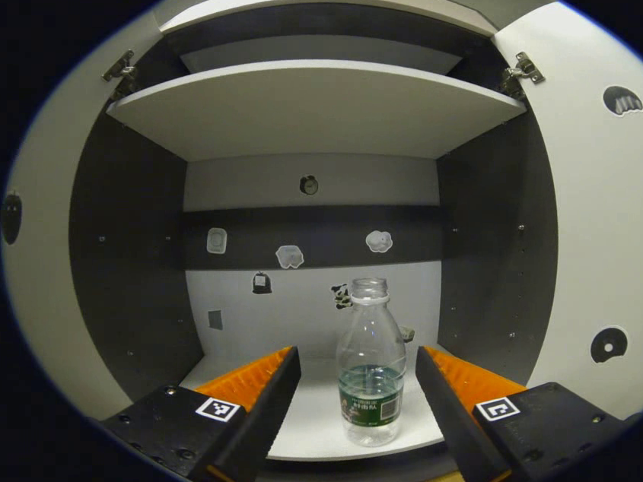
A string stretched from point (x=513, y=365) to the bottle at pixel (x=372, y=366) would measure 21.8 cm.
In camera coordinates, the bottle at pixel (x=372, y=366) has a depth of 16.4 cm.
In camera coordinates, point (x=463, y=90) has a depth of 17.9 cm.
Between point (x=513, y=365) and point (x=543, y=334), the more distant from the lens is point (x=513, y=365).
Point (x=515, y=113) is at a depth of 19.0 cm.
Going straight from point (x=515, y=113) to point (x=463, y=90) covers 9.0 cm.
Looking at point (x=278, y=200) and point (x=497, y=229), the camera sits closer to point (x=497, y=229).
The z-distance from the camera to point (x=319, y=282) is 41.1 cm.
